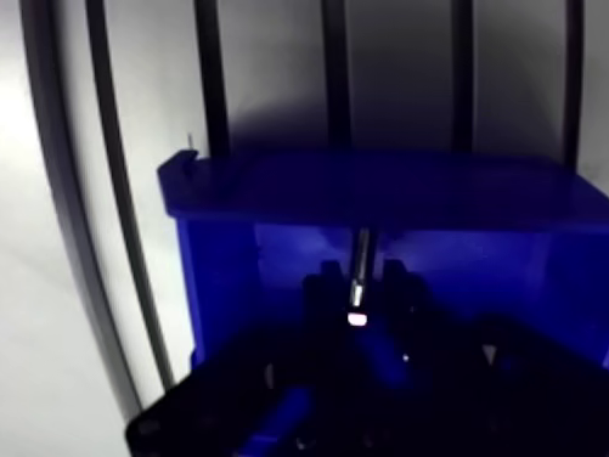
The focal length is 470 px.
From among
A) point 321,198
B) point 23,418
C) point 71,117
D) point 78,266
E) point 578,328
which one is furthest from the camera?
point 23,418

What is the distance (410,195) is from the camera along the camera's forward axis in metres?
0.13

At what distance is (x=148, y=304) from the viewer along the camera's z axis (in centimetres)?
23.3

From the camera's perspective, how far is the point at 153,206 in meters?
0.20

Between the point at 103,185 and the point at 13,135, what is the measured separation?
0.166ft

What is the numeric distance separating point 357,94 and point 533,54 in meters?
0.07

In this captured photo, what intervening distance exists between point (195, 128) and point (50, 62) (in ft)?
0.25

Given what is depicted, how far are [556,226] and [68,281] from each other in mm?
213

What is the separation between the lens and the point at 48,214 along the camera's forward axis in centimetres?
19.7

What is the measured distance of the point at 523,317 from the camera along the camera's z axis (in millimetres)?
205

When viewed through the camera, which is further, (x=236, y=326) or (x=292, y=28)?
(x=236, y=326)

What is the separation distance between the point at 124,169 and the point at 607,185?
221 millimetres

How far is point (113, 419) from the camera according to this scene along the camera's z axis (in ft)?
0.83

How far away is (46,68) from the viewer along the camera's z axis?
177 millimetres

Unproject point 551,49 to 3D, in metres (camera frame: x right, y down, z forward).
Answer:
(0.100, -0.072, 0.159)

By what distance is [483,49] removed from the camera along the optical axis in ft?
0.53

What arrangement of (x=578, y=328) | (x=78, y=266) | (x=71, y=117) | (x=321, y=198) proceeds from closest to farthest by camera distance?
(x=321, y=198) → (x=578, y=328) → (x=71, y=117) → (x=78, y=266)

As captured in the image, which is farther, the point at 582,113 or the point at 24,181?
the point at 24,181

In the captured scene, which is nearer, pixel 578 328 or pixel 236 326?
pixel 578 328

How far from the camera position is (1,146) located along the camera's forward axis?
7.25 inches

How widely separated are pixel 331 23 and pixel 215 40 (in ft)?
0.15

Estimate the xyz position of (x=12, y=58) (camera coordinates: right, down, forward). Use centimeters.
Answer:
(-12.7, -7.6, 16.6)

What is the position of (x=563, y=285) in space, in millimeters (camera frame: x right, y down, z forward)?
(111, 24, 176)
